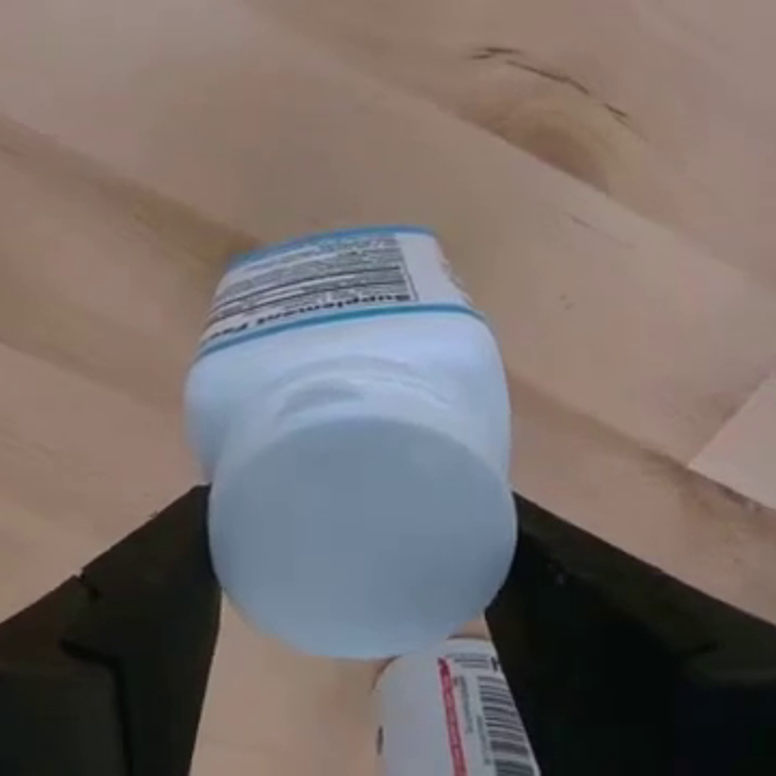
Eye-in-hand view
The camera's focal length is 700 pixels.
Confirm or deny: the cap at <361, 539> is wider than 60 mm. no
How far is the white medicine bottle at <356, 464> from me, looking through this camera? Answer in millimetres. Close to 84 mm.
